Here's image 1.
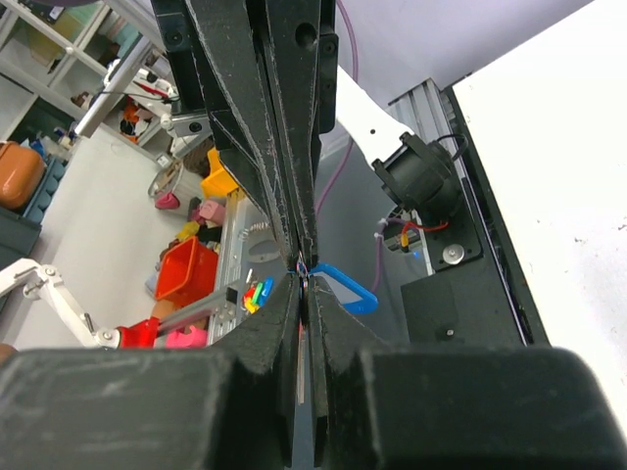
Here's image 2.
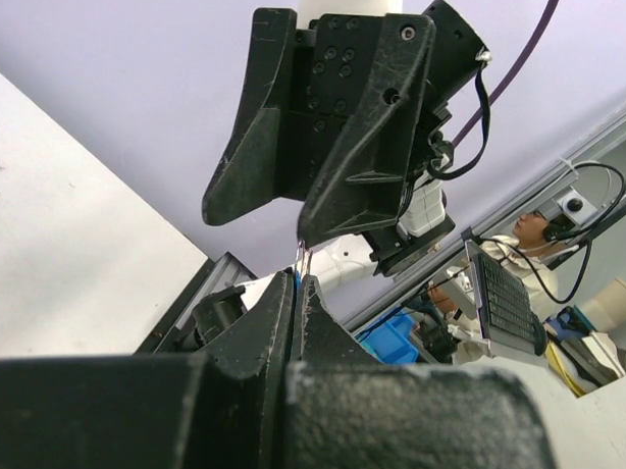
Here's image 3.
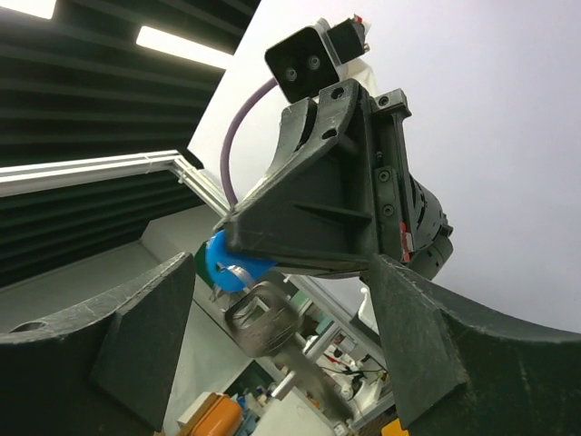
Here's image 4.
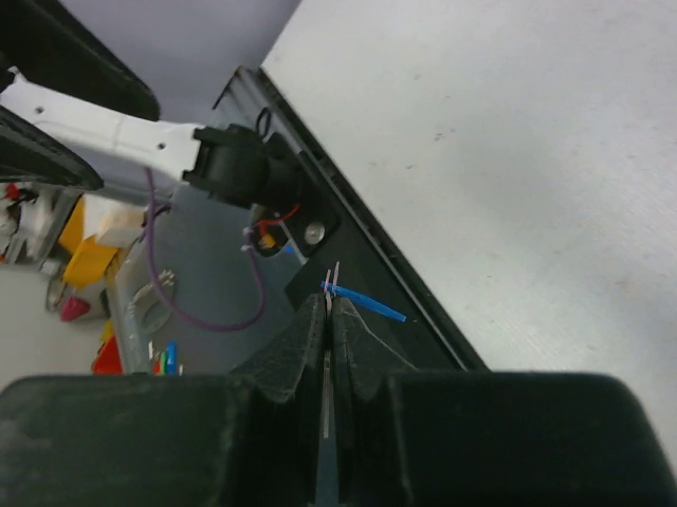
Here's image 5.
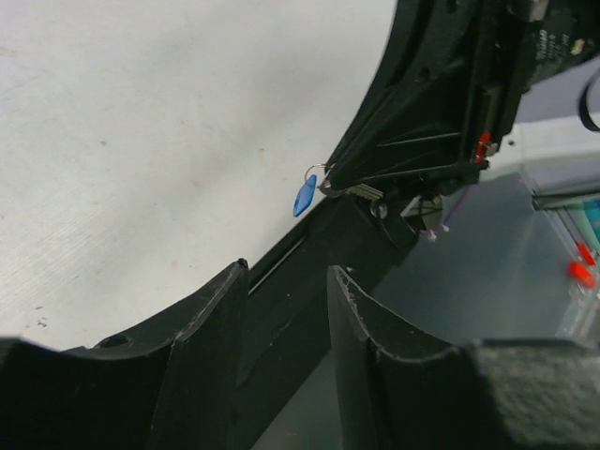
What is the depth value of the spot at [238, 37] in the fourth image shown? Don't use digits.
Sixty-seven centimetres.
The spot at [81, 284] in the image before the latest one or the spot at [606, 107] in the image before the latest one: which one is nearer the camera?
The spot at [606, 107] in the image before the latest one.
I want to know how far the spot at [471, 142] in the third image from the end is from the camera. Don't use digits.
Fifty-eight centimetres.
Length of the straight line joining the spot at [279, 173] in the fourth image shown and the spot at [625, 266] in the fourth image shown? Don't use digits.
Thirty-six centimetres.
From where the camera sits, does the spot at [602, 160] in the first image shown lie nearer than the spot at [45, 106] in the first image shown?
Yep.
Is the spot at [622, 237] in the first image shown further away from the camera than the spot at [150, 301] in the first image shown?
Nope.
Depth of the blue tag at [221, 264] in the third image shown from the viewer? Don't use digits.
Twelve centimetres.
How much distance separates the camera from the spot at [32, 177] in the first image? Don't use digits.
Two hundred seven centimetres.
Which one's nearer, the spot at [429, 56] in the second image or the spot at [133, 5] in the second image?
The spot at [429, 56] in the second image.
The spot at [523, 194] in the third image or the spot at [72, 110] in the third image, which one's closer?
The spot at [523, 194] in the third image.
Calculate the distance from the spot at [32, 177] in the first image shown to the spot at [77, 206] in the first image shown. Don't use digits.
Twenty-nine centimetres.
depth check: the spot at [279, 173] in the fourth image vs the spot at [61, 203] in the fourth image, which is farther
The spot at [61, 203] in the fourth image.
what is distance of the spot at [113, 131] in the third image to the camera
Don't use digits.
Two hundred eighty-two centimetres.
